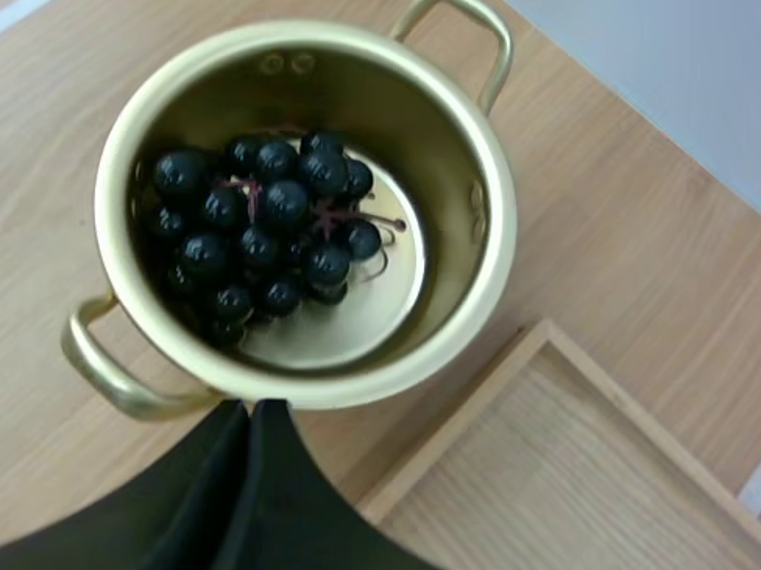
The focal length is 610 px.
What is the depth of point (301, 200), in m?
0.24
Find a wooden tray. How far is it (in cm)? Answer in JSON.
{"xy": [552, 496], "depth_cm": 26.8}
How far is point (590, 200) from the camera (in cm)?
32.8
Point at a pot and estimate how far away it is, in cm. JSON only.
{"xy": [351, 80], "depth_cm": 27.3}
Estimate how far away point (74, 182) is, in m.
0.31
